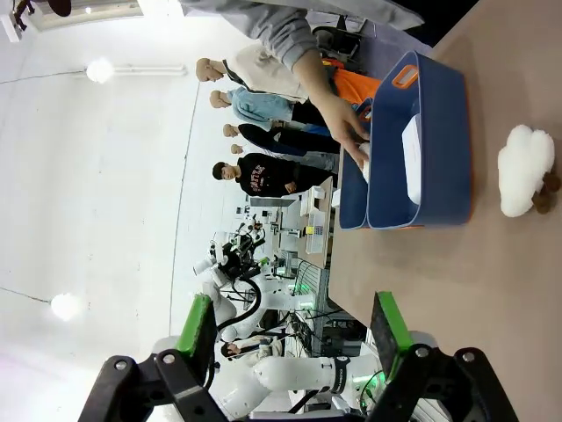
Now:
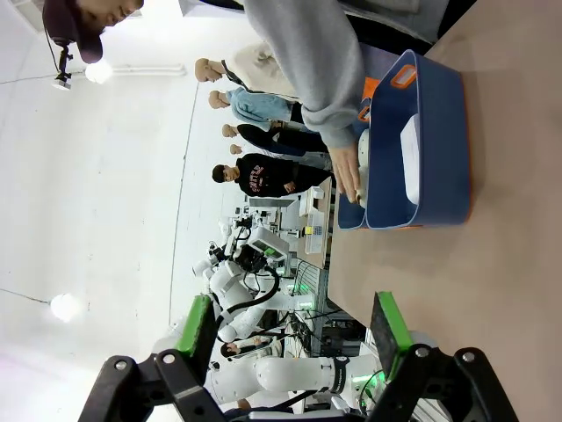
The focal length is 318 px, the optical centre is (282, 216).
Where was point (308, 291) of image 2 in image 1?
[309, 291]
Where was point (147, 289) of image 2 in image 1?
[148, 289]
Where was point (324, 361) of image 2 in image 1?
[325, 361]
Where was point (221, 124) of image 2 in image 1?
[222, 124]
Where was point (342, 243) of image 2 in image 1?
[343, 242]
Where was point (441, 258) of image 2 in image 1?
[442, 258]
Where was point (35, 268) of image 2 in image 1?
[35, 268]
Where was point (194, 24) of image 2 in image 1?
[195, 23]
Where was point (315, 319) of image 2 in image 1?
[316, 319]
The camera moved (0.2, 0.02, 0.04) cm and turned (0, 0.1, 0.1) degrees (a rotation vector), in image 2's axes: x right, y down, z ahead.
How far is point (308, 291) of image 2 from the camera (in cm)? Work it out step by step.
Same point in image 1: (309, 291)
Lens distortion: small
With the camera's turn undone = (309, 291) rotated by (0, -0.1, -0.1) degrees = (309, 291)
Disparity in x = 309 − 308 = 1 px, too small to triangulate
Depth by eye ≈ 230.3 cm
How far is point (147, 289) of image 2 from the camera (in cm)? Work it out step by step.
Same point in image 1: (148, 289)
Lens distortion: too large to triangulate
Depth by eye ≈ 416.3 cm
